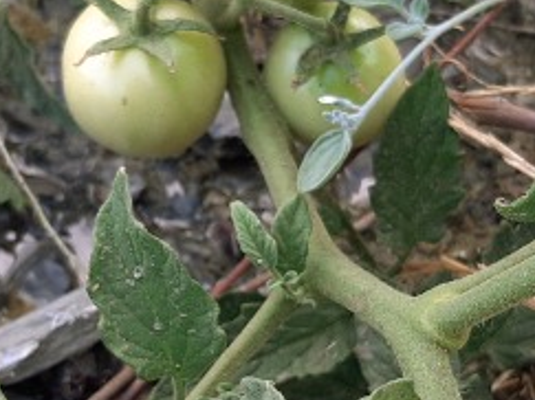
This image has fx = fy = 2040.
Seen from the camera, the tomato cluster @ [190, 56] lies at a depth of 59.2 cm.
